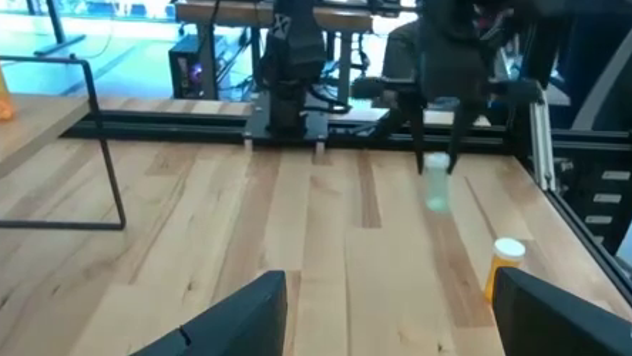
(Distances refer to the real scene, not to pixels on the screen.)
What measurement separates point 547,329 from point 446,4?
37.0 cm

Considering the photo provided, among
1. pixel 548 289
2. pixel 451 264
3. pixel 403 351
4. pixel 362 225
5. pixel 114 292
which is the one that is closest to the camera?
pixel 548 289

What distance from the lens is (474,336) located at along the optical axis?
0.384 metres

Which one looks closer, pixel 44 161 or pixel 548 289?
pixel 548 289

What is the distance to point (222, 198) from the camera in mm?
579

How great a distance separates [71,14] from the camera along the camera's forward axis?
412.6cm

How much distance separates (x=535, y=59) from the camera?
0.662m

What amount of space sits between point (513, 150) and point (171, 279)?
550 millimetres

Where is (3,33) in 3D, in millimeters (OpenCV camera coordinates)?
(-2663, -1227, 4197)

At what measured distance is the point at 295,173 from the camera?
64.9 cm

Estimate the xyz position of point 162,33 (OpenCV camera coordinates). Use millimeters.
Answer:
(-1308, -1236, 4149)

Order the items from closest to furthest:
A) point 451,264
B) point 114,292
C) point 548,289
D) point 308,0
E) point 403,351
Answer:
point 548,289
point 403,351
point 114,292
point 451,264
point 308,0

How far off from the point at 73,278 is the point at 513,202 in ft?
1.693

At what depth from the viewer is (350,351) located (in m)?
0.369

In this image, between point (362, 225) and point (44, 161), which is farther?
point (44, 161)

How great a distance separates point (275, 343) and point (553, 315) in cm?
5.3

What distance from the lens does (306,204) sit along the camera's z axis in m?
0.574

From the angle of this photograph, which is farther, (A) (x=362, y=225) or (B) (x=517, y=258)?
(A) (x=362, y=225)

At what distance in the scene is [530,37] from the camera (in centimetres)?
65.7

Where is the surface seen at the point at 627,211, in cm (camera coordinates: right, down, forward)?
(54.2, 5.7, 76.0)

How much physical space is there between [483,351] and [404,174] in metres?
0.323

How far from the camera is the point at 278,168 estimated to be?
657 millimetres

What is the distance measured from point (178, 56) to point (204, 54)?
0.660m
